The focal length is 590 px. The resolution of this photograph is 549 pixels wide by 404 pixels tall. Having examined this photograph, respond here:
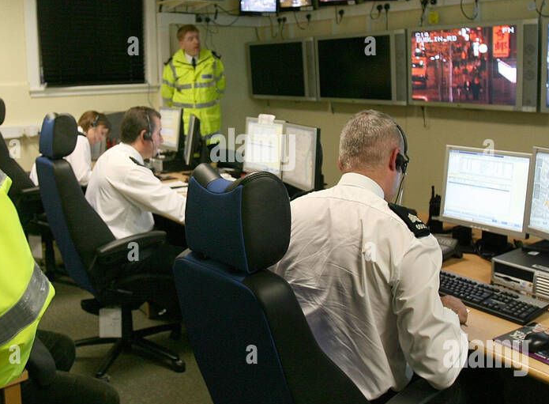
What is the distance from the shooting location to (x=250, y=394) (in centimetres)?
147

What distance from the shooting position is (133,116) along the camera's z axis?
3186mm

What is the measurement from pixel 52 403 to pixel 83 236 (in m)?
1.25

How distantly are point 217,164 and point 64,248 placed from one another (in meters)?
1.93

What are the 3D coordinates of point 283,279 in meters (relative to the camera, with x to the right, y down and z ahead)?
(0.02, 0.18, 1.33)

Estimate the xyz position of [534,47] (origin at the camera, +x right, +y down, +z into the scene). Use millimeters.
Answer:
(1826, -1092, 4166)

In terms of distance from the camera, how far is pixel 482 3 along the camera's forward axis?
466 cm

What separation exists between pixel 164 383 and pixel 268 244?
73.6 inches

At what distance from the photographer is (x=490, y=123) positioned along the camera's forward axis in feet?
15.4

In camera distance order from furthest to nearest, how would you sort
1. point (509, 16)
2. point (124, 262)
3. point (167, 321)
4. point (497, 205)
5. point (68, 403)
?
1. point (509, 16)
2. point (167, 321)
3. point (124, 262)
4. point (497, 205)
5. point (68, 403)

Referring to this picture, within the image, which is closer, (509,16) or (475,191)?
(475,191)

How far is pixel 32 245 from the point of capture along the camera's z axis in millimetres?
4038

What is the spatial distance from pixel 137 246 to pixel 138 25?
4.04m

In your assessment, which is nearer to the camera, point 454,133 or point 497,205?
point 497,205

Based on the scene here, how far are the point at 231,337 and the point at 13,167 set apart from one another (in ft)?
9.67

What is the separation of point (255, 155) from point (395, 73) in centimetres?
200

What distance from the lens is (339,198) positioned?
1590 mm

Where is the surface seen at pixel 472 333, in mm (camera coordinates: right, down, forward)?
(588, 389, 1776)

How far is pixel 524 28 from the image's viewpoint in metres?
4.18

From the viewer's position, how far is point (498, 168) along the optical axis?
231 cm

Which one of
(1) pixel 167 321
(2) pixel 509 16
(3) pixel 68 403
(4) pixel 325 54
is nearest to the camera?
(3) pixel 68 403

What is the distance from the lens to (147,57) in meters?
6.26
